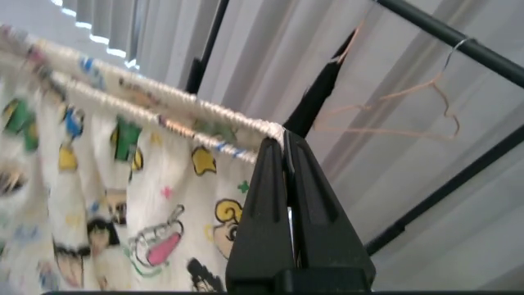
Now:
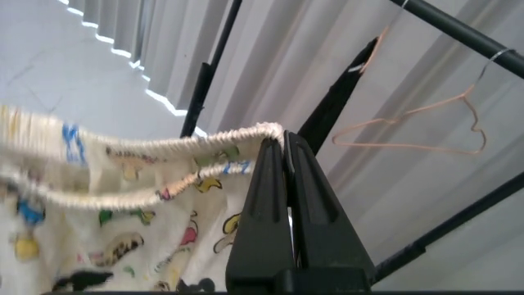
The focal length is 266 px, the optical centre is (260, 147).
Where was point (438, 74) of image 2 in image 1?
[419, 67]
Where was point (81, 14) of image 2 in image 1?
[74, 14]
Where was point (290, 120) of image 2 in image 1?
[281, 115]
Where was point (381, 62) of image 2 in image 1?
[366, 56]
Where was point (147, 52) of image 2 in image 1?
[142, 52]
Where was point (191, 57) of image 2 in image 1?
[185, 56]
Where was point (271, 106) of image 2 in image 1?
[263, 102]
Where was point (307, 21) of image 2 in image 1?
[295, 18]
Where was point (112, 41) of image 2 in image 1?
[107, 41]
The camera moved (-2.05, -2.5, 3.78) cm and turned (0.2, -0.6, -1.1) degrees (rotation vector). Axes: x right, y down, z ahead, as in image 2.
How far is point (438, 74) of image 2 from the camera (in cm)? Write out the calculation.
In image 1: (419, 67)
Lens distortion: small
Corrected for the turn = (419, 67) rotated by (-0.2, 0.6, 1.1) degrees = (424, 71)
Disparity in x = 424 - 438 = -14 px
Pixels from centre = 424 - 260 = 164 px
Depth = (focal length * move right - pixels from centre * move ahead) / disparity = (266 * (-2.05) - 164 * 3.78) / (-14) = (-545.3 - 619.92) / (-14) = -1165.22 / (-14) = 83.2 cm
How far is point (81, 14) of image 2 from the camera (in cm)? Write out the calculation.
In image 1: (74, 14)
Lens distortion: small
Corrected for the turn = (74, 14) rotated by (-0.2, 0.6, 1.1) degrees = (81, 13)
Disparity in y = 13 - 14 = -1 px, too small to triangulate
Depth ≈ 193.9 cm
